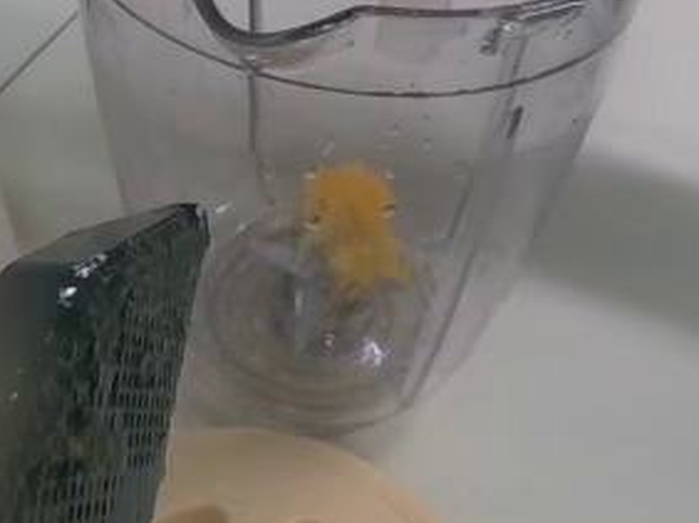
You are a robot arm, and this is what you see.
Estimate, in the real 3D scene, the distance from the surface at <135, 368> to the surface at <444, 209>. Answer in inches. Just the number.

5.3

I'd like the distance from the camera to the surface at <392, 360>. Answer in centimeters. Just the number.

26.8

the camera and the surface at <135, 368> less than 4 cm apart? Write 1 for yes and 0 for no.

0

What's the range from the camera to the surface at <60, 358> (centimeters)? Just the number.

6.7

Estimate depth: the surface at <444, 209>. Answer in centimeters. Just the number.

21.0

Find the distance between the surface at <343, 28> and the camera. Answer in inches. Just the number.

6.2

